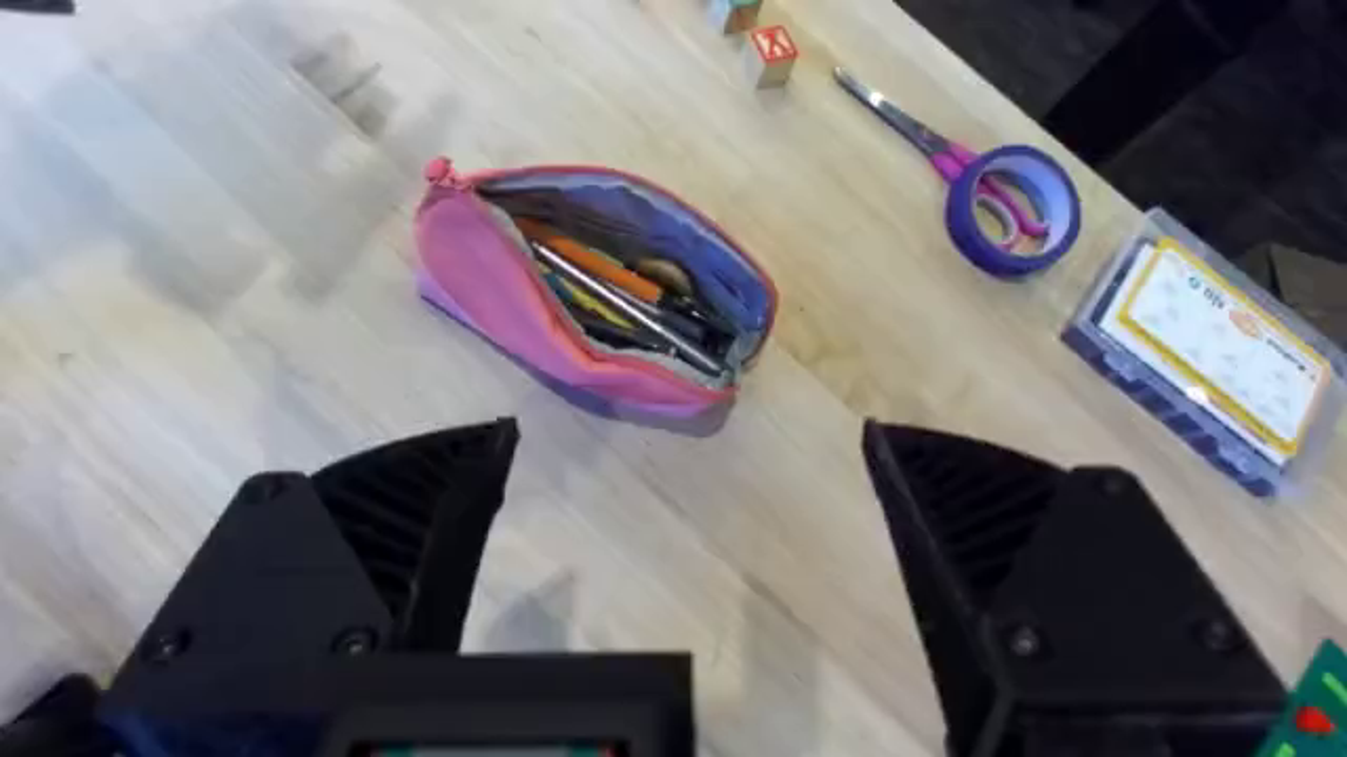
**Question:** Tell me the width of the pink bag in the real world. A rough figure will do. Use a full sentence.
**Answer:** The width of the pink bag is 13 centimeters.

**Question:** Next: the block located at x=769, y=49 or the pink bag, which is closer to the camera? Use a full sentence.
**Answer:** Looking at the block located at x=769, y=49 and the pink bag, the camera sits closer to the pink bag.

**Question:** From end to end, how long is the pink bag? A rough figure will do. Use a full sentence.
**Answer:** A ruler laid along the pink bag would read about 22 centimeters.

